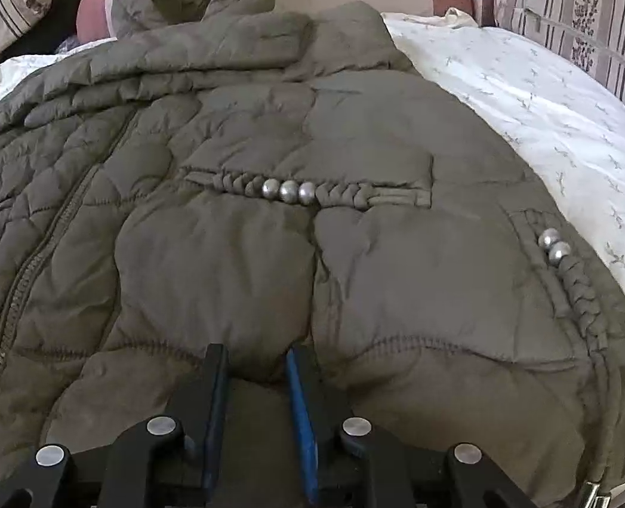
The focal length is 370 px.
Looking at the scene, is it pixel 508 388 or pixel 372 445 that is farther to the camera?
pixel 508 388

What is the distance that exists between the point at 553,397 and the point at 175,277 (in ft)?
0.490

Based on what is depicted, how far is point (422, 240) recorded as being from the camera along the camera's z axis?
0.477 feet

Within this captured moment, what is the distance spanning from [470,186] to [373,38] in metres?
0.239

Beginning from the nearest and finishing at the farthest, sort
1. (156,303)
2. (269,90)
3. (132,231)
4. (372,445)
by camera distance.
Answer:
1. (372,445)
2. (156,303)
3. (132,231)
4. (269,90)

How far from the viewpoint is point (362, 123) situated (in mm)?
223

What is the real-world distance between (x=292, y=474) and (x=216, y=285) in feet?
0.251

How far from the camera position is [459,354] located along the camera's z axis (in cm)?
11.3

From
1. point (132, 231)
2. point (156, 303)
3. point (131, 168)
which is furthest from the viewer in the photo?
point (131, 168)

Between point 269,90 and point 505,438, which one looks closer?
point 505,438

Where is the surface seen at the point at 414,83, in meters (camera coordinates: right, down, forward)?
(0.085, -0.134, 0.263)

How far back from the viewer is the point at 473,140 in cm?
20.0

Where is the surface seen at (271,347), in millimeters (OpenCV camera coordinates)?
(-13, 32, 122)

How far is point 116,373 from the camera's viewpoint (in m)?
0.110

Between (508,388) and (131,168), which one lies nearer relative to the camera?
(508,388)

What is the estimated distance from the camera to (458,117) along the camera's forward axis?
21.8cm

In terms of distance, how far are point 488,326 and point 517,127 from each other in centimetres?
24.5

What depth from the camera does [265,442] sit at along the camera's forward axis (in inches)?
3.69

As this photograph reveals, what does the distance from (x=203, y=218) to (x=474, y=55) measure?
1.502ft

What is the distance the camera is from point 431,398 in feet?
0.341

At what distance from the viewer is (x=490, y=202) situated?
16.1cm

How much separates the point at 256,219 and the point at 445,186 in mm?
94

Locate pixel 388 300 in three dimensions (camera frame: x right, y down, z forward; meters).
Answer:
(0.027, 0.016, 0.128)
